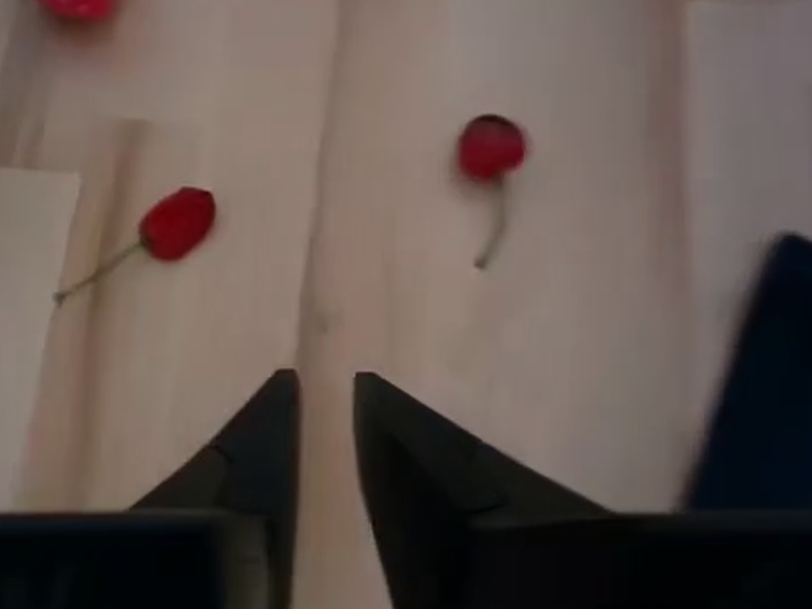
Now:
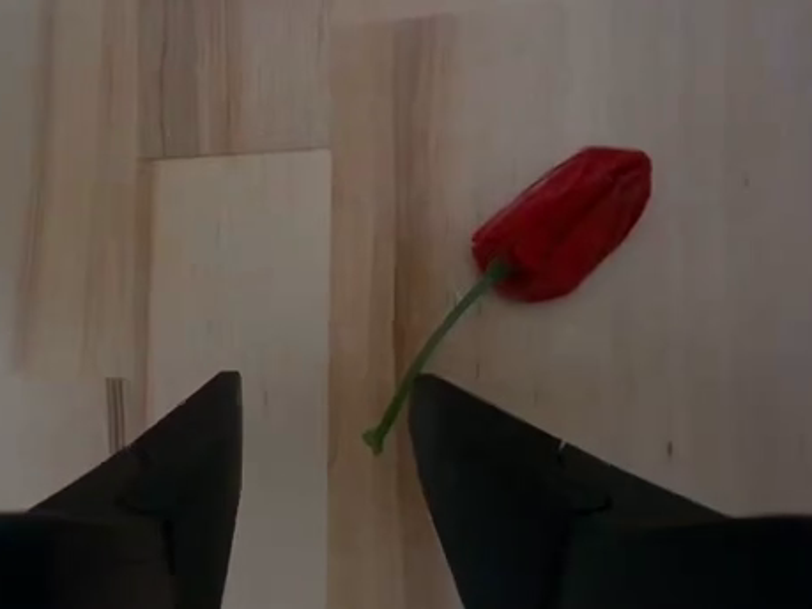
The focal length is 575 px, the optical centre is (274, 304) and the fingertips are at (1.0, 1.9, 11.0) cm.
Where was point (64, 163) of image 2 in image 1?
out of view
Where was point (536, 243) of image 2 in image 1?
[162, 227]
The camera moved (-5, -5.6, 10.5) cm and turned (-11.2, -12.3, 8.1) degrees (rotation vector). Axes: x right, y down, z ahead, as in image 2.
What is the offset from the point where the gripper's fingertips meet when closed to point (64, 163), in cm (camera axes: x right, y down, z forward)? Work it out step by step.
Match in image 1: out of view, so can't triangulate
Estimated depth ≈ 14.1 cm
Right of the camera = (x − centre x) × depth / focal length = (64 − 274) × 14.1 / 575 = -5.1 cm
Down from the camera = (y − centre y) × depth / focal length = (163 − 304) × 14.1 / 575 = -3.5 cm
Offset = (right, down, depth) − fingertips = (-5.1, -3.5, 14.1) − (1.0, 1.9, 11.0) = (-6.1, -5.4, 3.1) cm
Would closing now pinch that exact spot? no
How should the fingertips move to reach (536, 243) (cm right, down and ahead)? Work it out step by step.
Match in image 1: (162, 227)
Lens distortion: small
With the camera's turn undone = (162, 227) rotated by (11.2, 12.3, -8.1) degrees = (267, 119)
Parallax in x = 267 − 536 = -269 px
Pixels from centre = 267 − 274 = -7 px
Depth = (focal length × move right − pixels from centre × move ahead) / parallax = (575 × (-5) − (-7) × 10.5) / (-269) = (-2875 − (-73.5)) / (-269) = -2801.5 / (-269) = 10.4 cm
Right of the camera = (x − centre x) × depth / focal length = (536 − 274) × 10.4 / 575 = 4.7 cm
Down from the camera = (y − centre y) × depth / focal length = (243 − 304) × 10.4 / 575 = -1.1 cm
Offset = (right, down, depth) − fingertips = (4.7, -1.1, 10.4) − (1.0, 1.9, 11.0) = (3.7, -3.0, -0.6) cm
Would closing now pinch that exact spot? no
